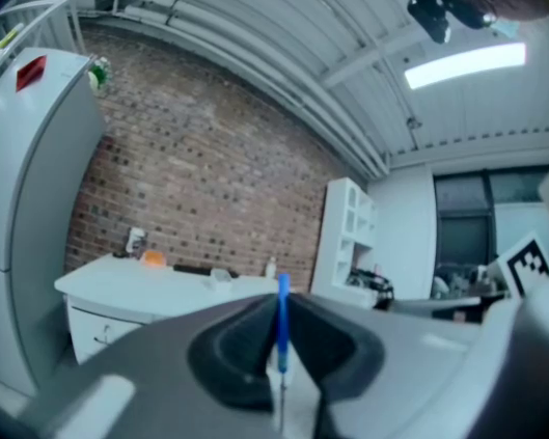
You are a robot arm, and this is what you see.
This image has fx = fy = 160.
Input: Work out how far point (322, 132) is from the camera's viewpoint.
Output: 184.4 cm.
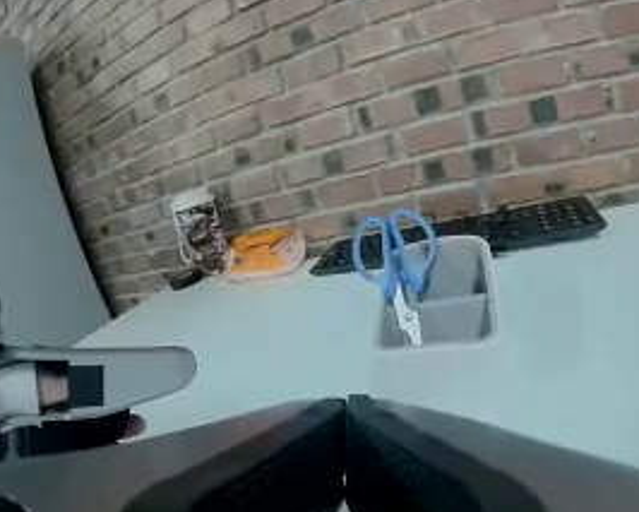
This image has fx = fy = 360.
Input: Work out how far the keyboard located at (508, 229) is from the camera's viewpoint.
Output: 46.0 cm.
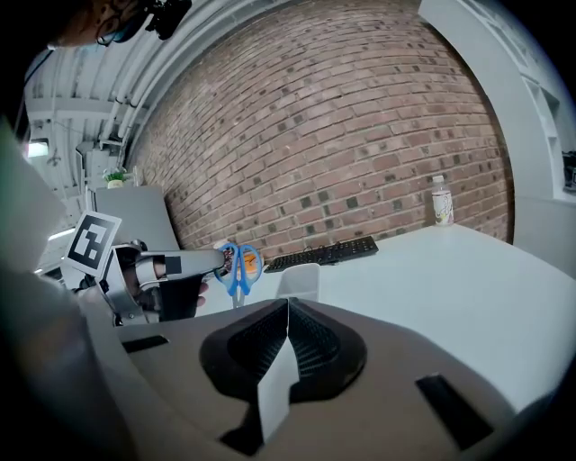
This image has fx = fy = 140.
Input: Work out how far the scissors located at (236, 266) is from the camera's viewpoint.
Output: 18.1 cm.
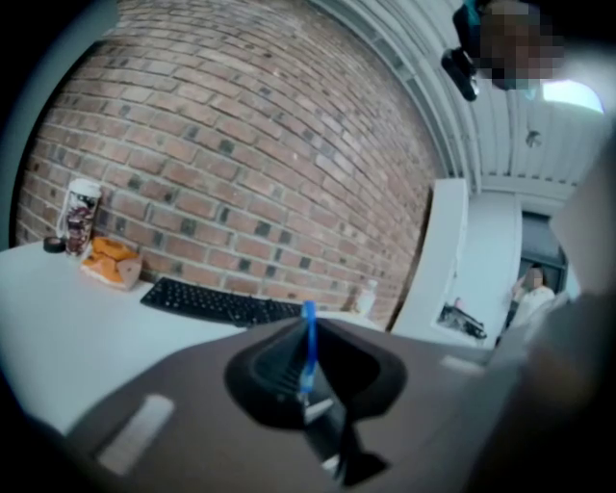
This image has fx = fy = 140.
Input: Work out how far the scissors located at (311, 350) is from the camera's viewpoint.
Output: 9.8 cm.
